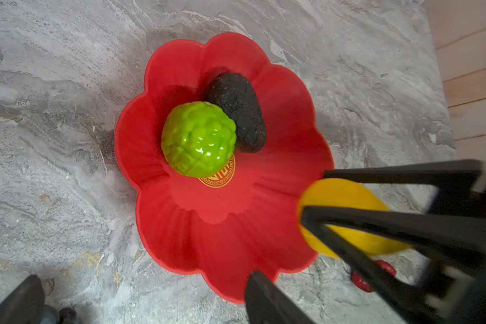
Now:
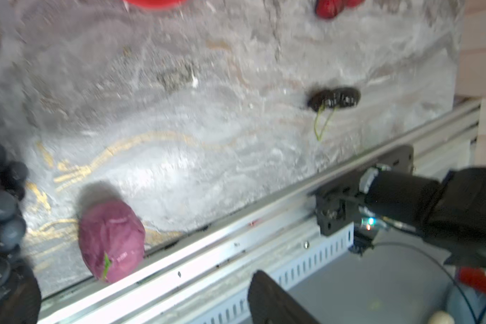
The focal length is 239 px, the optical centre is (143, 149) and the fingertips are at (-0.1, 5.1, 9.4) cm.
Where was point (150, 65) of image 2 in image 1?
[218, 313]
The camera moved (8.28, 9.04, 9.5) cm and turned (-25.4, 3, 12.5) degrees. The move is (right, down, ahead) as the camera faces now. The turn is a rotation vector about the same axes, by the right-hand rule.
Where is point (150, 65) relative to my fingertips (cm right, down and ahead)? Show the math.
Same point in image 1: (218, 313)
Lens distortion: small, but non-square pixels can throw off triangulation
Depth by eye ≈ 21.5 cm
Right of the camera ≈ 0.6 cm
Down from the camera ≈ -7.1 cm
From the fingertips = (right, down, depth) - fingertips = (0.6, -7.1, 21.5) - (-0.1, 5.1, 9.4) = (0.7, -12.2, 12.1) cm
Would closing now pinch that exact spot? no
